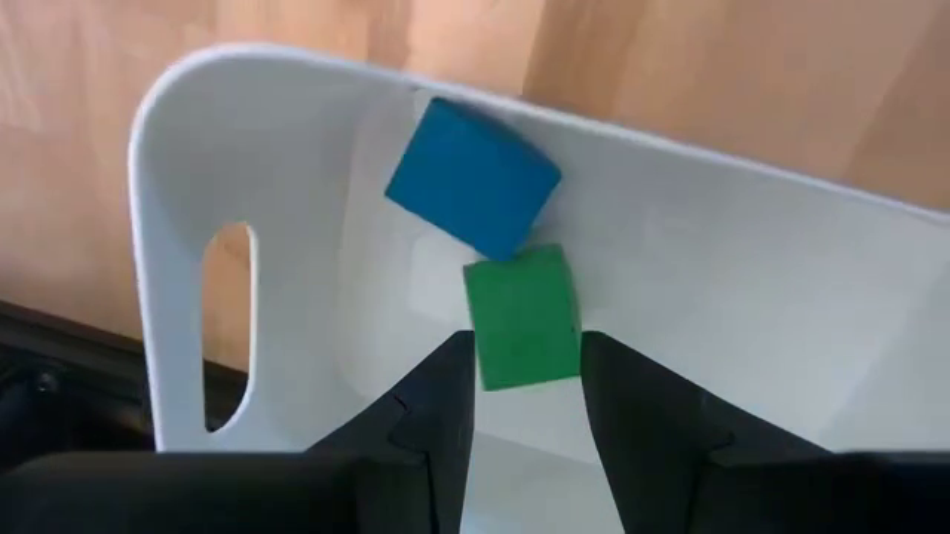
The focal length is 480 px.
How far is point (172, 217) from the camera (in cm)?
8.7
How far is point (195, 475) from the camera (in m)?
0.035
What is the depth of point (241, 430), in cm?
13.2
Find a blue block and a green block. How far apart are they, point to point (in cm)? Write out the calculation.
Blue block: pixel (474, 177), depth: about 12.5 cm
Green block: pixel (521, 315), depth: about 13.7 cm
Offset across the image: about 3.9 cm
Depth offset = 13.7 - 12.5 = 1.2 cm
Distance = sqrt(offset across the image^2 + depth offset^2) = sqrt(3.9^2 + 1.2^2) = 4.1 cm
